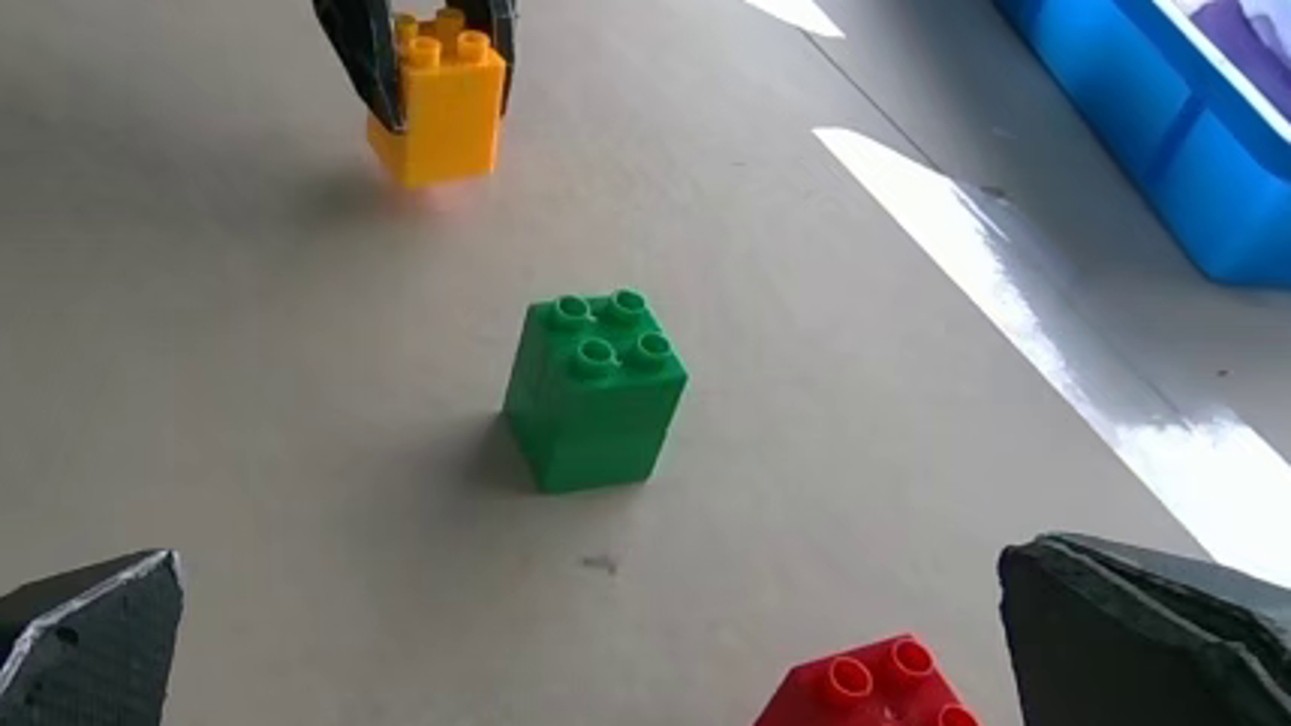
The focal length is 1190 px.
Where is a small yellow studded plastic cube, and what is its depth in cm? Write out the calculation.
Position in the image: (446, 61)
Edge pixels: (426, 184), (447, 11)
Size in pixels = √((447 - 426)² + (184 - 11)²) = 174 px
Physical size ≈ 5.1 cm
Depth = focal length × physical size / size in pixels = 1190 × 5.1 / 174 = 34.9 cm
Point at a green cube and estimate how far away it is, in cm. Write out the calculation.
Position in the image: (594, 390)
Edge pixels: (583, 297), (606, 482)
Size in pixels = √((606 - 583)² + (482 - 297)²) = 186 px
Physical size ≈ 4.6 cm
Depth = focal length × physical size / size in pixels = 1190 × 4.6 / 186 = 29.4 cm
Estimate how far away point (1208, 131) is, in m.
0.43
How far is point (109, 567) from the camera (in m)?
0.10
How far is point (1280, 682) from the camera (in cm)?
7.0
